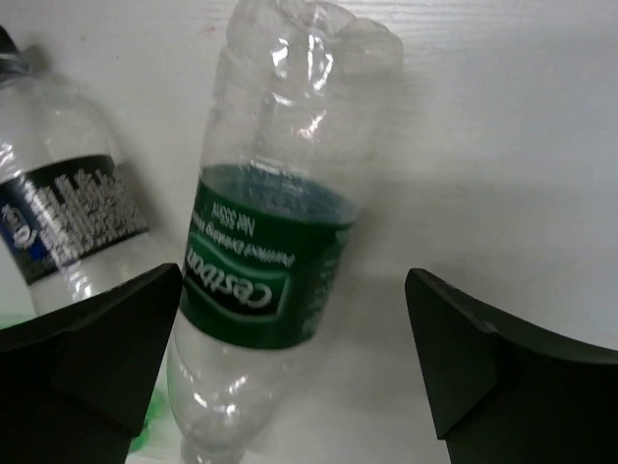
depth of the surface at (379, 65)
Use millimetres. -> ~142 mm
Less than 270 mm from the camera: is that where the surface at (201, 407) is? Answer yes or no. -> yes
Estimate how far from the lens the surface at (85, 271) is. Use millimetres. -> ~162 mm
Can you tell how far the surface at (187, 363) is from the camera in millimetres? -> ~161 mm
